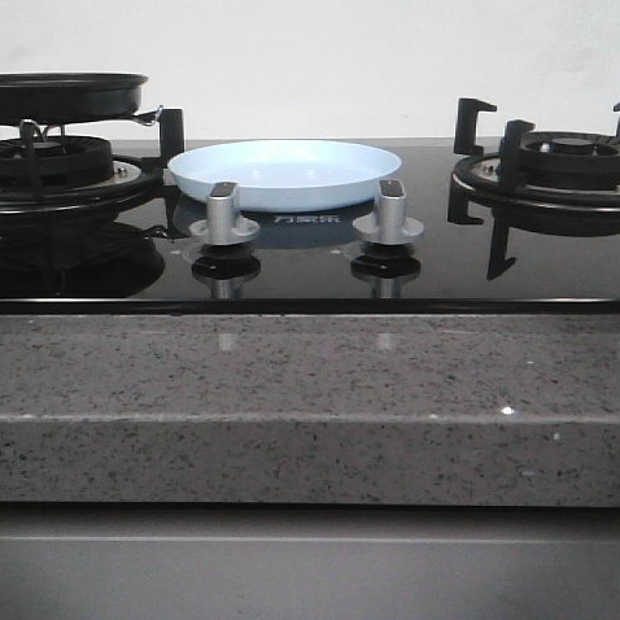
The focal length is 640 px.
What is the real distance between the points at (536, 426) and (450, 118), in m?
0.611
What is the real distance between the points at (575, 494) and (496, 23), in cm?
65.0
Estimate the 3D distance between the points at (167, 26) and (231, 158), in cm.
27.3
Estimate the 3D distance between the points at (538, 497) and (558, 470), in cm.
1.4
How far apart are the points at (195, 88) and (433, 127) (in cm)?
29.3
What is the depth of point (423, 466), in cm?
24.1
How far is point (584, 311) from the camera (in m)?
0.309
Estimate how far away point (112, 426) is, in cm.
23.6
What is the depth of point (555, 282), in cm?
85.3
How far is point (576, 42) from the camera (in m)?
0.744
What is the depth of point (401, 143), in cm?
78.2
